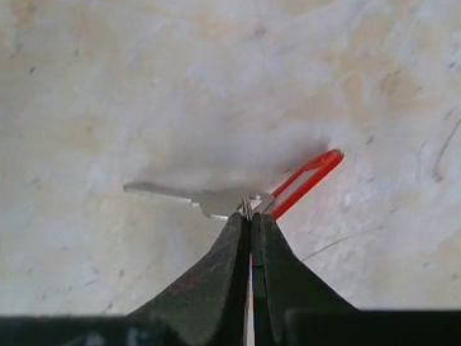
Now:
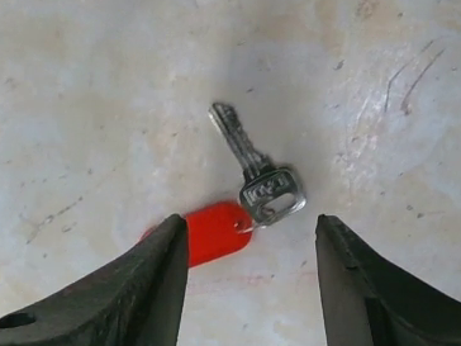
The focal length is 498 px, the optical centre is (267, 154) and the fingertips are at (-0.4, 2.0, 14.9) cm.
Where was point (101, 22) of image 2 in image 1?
[134, 115]
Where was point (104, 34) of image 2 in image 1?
[137, 127]
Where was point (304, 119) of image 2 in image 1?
[343, 196]
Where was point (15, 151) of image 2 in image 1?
[38, 259]
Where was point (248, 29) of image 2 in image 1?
[281, 112]
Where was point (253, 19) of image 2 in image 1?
[285, 102]
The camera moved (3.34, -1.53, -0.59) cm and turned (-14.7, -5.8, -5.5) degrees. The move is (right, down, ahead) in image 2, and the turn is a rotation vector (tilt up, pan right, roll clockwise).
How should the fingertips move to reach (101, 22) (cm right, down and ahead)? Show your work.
In image 1: (134, 115)
Lens distortion: small
Corrected for the turn = (134, 115) rotated by (14.7, 5.8, 5.5) degrees = (192, -28)
Disparity in x = 192 - 101 = 91 px
Pixels from centre = 192 - 267 = -75 px
Depth = (focal length * move right - pixels from centre * move ahead) / disparity = (498 * 3.34 - (-75) * (-0.59)) / 91 = (1663.32 - 44.25) / 91 = 1619.07 / 91 = 17.8 cm
Right of the camera = (x - centre x) * depth / focal length = (101 - 267) * 17.8 / 498 = -5.9 cm
Down from the camera = (y - centre y) * depth / focal length = (22 - 154) * 17.8 / 498 = -4.7 cm
Offset = (right, down, depth) - fingertips = (-5.9, -4.7, 17.8) - (-0.4, 2.0, 14.9) = (-5.5, -6.7, 2.9) cm
Is that point where the fingertips would close? no
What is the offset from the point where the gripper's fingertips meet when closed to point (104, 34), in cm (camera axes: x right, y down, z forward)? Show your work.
In image 1: (137, 127)
Lens distortion: small
Corrected for the turn = (137, 127) rotated by (14.7, 5.8, 5.5) degrees = (194, -14)
Disparity in x = 194 - 104 = 90 px
Pixels from centre = 194 - 267 = -73 px
Depth = (focal length * move right - pixels from centre * move ahead) / disparity = (498 * 3.34 - (-73) * (-0.59)) / 90 = (1663.32 - 43.07) / 90 = 1620.25 / 90 = 18.0 cm
Right of the camera = (x - centre x) * depth / focal length = (104 - 267) * 18.0 / 498 = -5.9 cm
Down from the camera = (y - centre y) * depth / focal length = (34 - 154) * 18.0 / 498 = -4.3 cm
Offset = (right, down, depth) - fingertips = (-5.9, -4.3, 18.0) - (-0.4, 2.0, 14.9) = (-5.5, -6.3, 3.1) cm
Is that point where the fingertips would close? no
